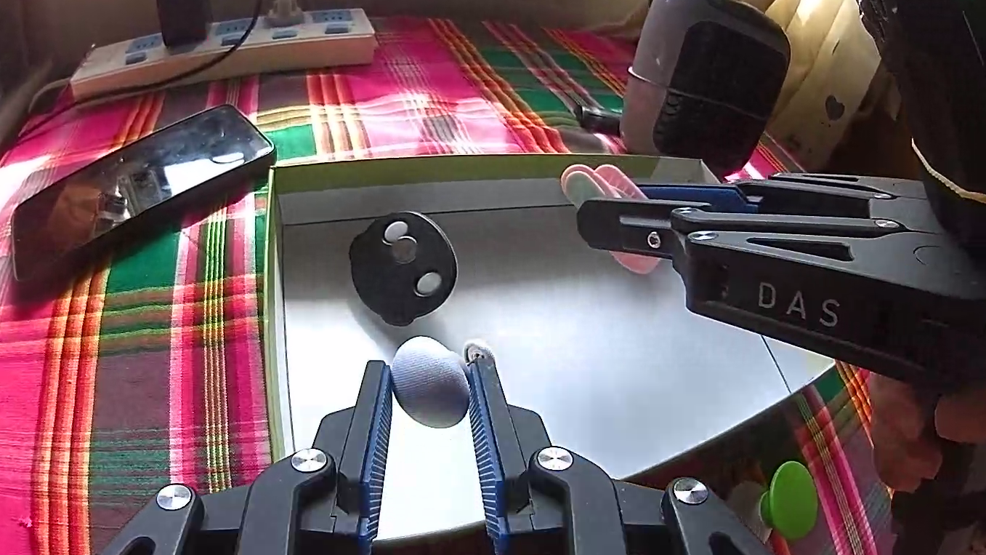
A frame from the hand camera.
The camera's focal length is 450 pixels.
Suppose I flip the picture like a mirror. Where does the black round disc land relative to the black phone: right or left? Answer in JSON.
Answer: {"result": "left"}
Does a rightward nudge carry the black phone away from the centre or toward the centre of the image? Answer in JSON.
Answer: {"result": "toward the centre"}
